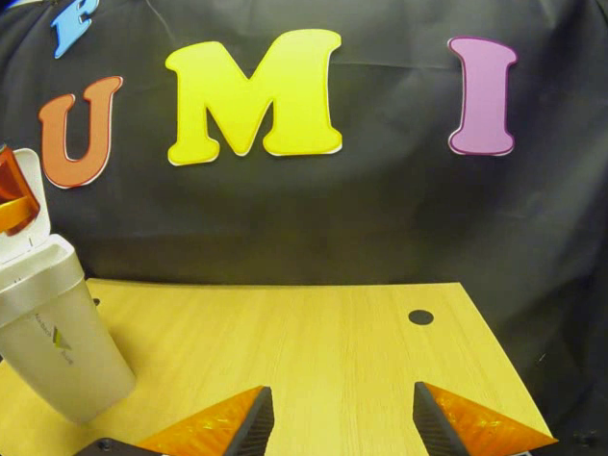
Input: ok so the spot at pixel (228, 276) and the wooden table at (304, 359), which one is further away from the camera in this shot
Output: The spot at pixel (228, 276)
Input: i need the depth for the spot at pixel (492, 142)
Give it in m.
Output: Around 0.520 m
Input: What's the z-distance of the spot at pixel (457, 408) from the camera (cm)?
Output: Around 9.7 cm
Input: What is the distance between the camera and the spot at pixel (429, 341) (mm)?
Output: Around 512 mm
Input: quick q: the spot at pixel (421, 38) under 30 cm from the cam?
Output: No
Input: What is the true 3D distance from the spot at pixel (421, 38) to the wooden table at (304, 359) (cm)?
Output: Around 73.9 cm
